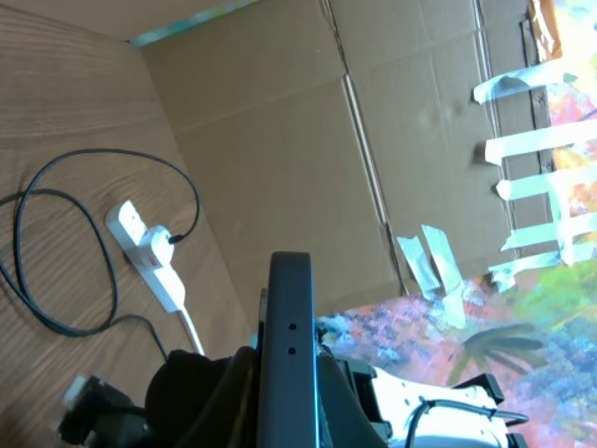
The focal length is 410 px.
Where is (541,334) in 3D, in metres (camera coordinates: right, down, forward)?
(0.670, 0.305, 1.156)

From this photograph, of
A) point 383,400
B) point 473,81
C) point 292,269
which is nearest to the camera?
point 292,269

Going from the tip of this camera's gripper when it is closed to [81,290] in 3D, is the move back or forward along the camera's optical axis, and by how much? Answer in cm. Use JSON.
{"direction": "forward", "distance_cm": 37.3}

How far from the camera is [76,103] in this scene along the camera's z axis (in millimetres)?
575

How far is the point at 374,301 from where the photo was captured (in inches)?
44.05

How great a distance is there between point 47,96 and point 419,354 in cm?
109.1

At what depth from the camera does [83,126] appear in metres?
0.58

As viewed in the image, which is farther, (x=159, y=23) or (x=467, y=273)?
(x=467, y=273)

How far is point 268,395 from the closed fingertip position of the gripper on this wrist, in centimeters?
2.2

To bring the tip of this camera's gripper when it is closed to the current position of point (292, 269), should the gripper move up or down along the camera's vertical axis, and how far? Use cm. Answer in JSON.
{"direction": "up", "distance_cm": 2.2}

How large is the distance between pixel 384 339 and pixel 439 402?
0.81 meters

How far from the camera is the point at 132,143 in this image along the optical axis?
72.5cm

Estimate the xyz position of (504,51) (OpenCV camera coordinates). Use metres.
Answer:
(0.454, -0.382, 0.923)

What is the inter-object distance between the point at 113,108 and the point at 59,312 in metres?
0.41

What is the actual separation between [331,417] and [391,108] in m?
0.96

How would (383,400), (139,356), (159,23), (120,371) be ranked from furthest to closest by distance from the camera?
(159,23) > (139,356) > (120,371) > (383,400)

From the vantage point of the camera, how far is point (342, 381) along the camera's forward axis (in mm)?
75

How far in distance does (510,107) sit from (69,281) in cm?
97.1

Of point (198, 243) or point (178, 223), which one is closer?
point (178, 223)

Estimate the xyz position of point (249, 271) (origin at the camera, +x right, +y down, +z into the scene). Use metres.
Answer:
(-0.133, 0.129, 1.081)

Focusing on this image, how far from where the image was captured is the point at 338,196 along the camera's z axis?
3.347 ft

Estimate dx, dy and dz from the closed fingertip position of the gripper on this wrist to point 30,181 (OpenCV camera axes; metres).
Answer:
(-0.296, -0.083, 0.341)

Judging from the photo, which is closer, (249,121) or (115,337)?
(115,337)

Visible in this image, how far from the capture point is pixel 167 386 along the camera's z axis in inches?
10.78

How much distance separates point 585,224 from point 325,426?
1.22m

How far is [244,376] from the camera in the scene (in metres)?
0.08

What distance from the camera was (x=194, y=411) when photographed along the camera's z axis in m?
0.26
